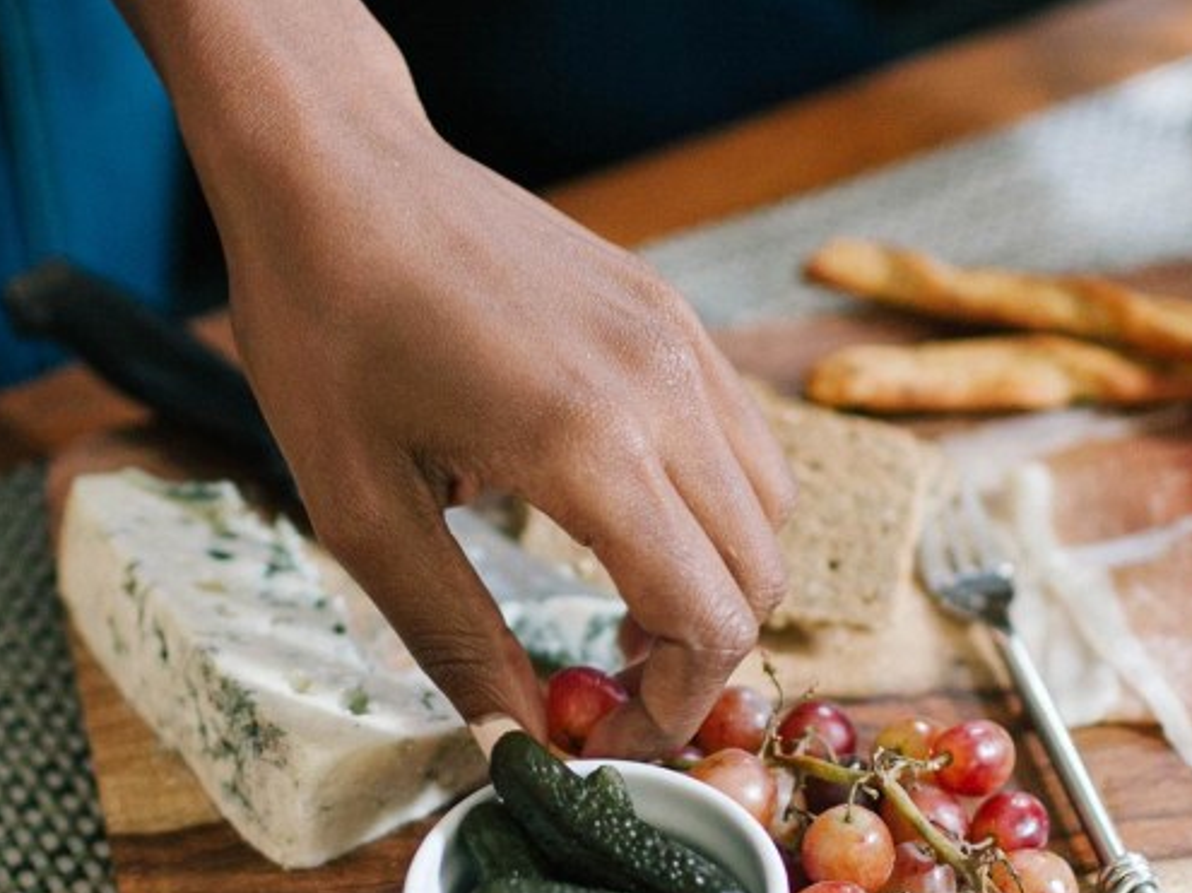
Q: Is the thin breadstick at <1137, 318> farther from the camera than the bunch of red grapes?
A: Yes
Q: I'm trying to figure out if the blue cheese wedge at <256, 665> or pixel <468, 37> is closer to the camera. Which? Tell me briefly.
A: The blue cheese wedge at <256, 665>.
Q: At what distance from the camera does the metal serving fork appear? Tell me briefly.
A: 728 mm or so.
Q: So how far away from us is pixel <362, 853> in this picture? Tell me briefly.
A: Around 674 mm.
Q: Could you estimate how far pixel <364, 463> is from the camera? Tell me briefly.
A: 635 mm from the camera.
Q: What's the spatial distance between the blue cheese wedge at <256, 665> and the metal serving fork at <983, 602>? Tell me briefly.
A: My estimate is 177 mm.
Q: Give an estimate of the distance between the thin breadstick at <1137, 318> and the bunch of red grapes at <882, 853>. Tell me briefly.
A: Around 228 mm, point to point.
